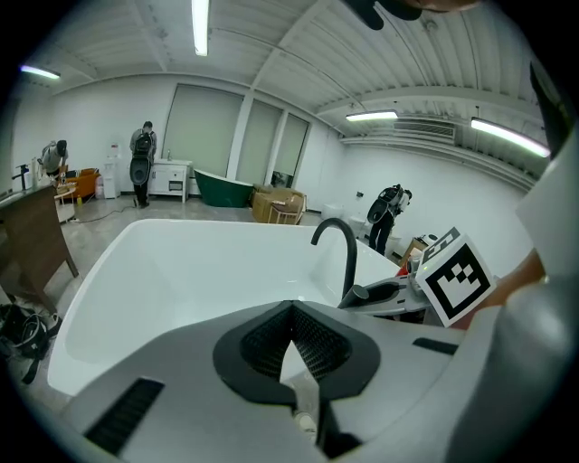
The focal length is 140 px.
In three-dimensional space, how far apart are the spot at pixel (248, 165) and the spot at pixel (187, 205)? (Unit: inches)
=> Estimated: 68.0 in.
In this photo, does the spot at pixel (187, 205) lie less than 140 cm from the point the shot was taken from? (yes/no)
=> no
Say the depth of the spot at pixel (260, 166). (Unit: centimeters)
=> I'd estimate 327.4 cm.
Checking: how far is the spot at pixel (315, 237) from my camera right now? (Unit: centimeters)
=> It's 48.3 cm away.
